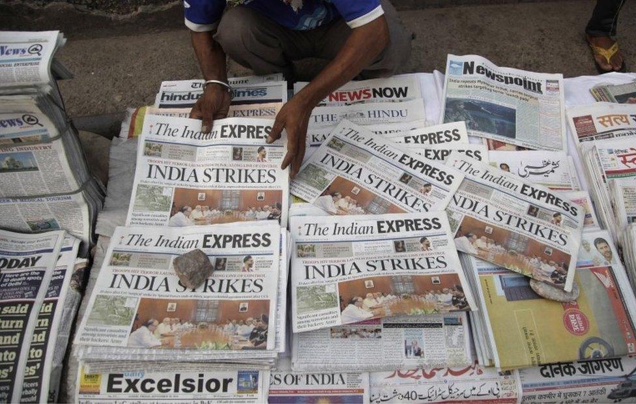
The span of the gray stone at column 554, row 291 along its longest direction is 10 centimeters.
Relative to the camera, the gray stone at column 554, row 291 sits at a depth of 113 centimeters.
